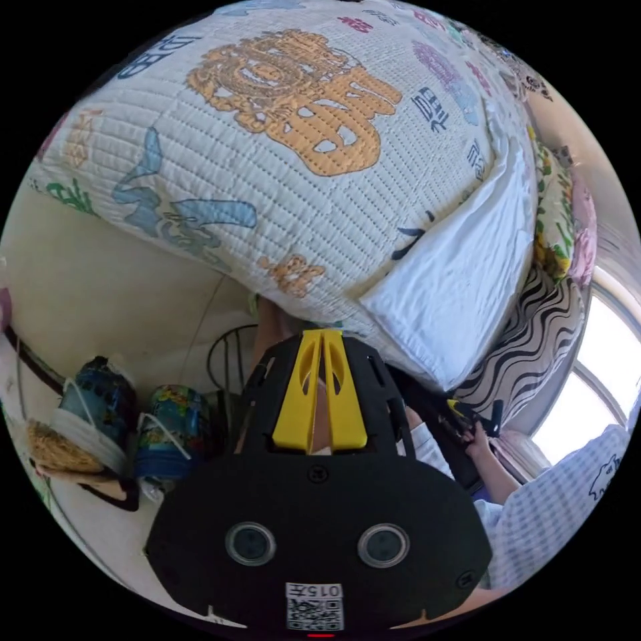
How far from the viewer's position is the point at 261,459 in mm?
49

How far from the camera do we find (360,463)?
49mm

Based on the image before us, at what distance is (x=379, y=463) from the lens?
4.8cm
